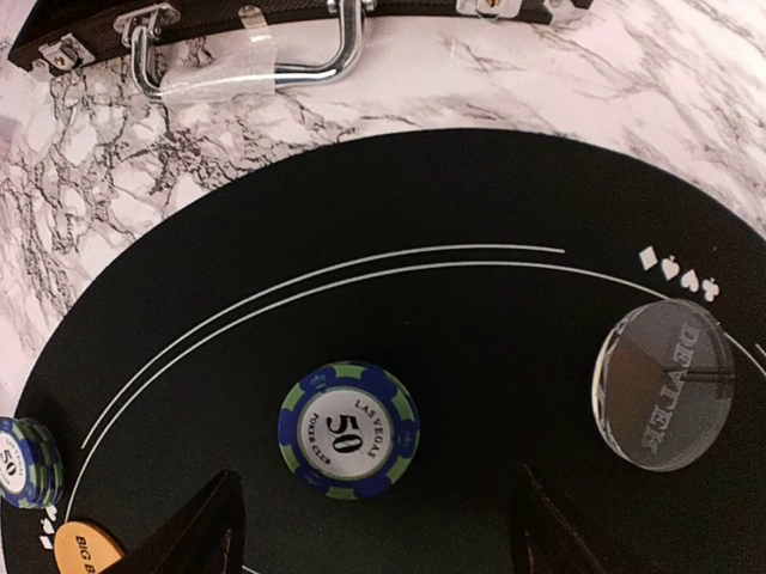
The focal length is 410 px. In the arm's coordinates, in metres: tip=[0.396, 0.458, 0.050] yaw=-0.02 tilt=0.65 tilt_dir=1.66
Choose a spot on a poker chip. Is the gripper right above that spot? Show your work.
Poker chip: at (350, 421)
Where the gripper would land: (381, 477)
Gap right in the picture ≈ -0.008 m
Gap up in the picture ≈ 0.017 m
Picture right, in the arm's axes = (cos(yaw), sin(yaw)) = (cos(-0.02), sin(-0.02)) = (1.000, -0.020)
Picture up, in the arm's axes = (-sin(yaw), cos(yaw)) = (0.020, 1.000)
Move = gap right × picture right + gap up × picture up = -0.008 × (1.000, -0.020) + 0.017 × (0.020, 1.000) = (-0.008, 0.017) m
Target = tip + move = (0.396, 0.458) + (-0.008, 0.017) = (0.388, 0.475) m
Distance to move = √((-0.008)² + 0.017²) = 0.019 m
Lined up (within 0.02 m)? 0.019 < 0.02, so yes
